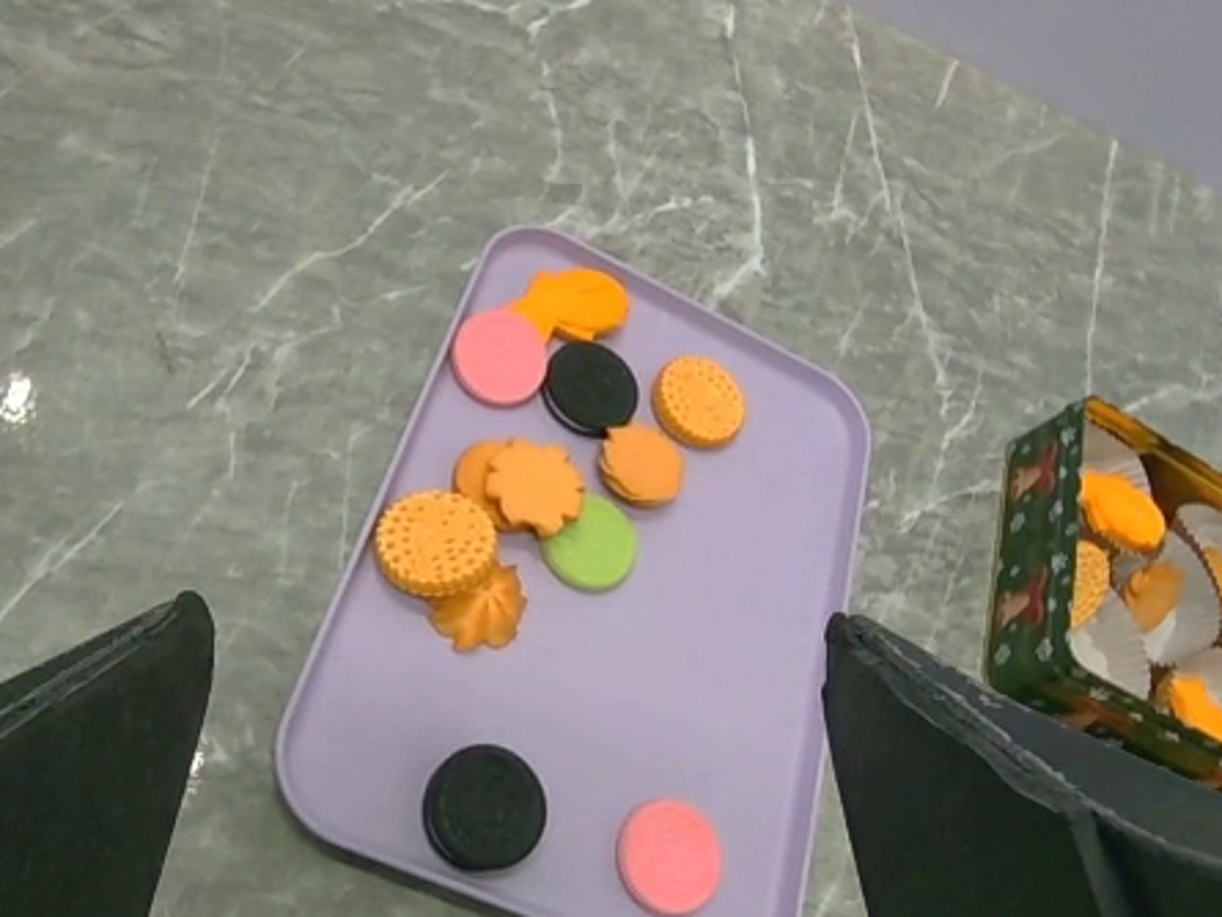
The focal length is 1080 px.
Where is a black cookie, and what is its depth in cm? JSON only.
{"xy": [589, 388], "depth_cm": 49.4}
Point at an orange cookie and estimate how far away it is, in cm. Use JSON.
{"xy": [435, 539], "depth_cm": 42.6}
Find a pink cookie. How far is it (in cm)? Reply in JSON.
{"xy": [495, 352], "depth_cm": 48.5}
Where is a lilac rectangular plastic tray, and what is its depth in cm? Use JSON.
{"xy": [674, 687], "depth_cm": 46.2}
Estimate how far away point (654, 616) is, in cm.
47.2
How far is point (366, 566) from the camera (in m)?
0.430
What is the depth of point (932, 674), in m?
0.117
